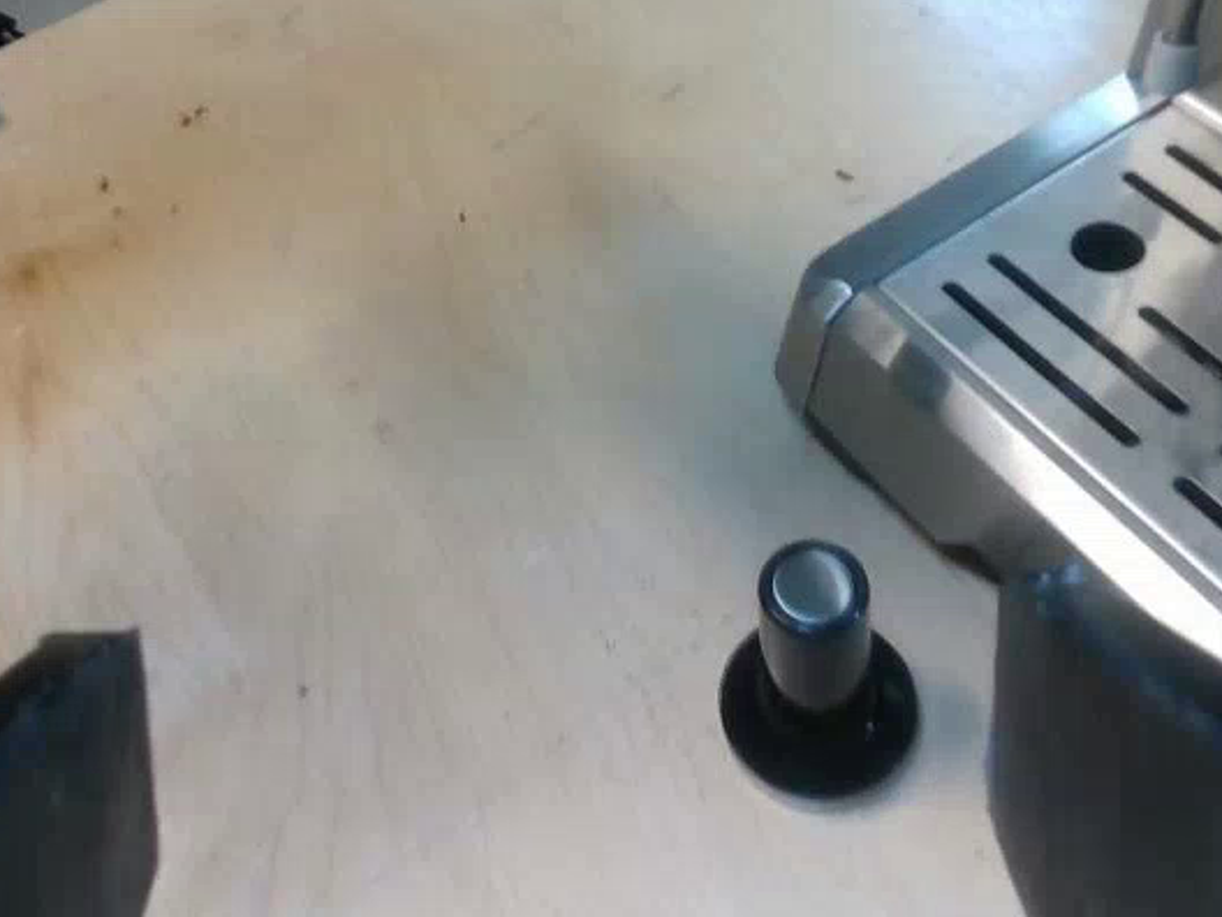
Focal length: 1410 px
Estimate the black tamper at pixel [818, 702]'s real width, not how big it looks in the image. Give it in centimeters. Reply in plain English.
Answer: Measured across, the black tamper at pixel [818, 702] comes to 4.7 cm.
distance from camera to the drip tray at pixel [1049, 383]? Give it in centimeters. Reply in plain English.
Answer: The estimated depth of the drip tray at pixel [1049, 383] from the camera is 35.5 cm.
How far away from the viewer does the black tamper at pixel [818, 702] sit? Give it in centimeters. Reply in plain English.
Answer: The black tamper at pixel [818, 702] is at a depth of 34.0 cm.
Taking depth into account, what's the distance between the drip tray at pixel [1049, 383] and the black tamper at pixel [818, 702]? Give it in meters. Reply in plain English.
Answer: As the crow flies, the drip tray at pixel [1049, 383] to the black tamper at pixel [818, 702] is 0.099 m.
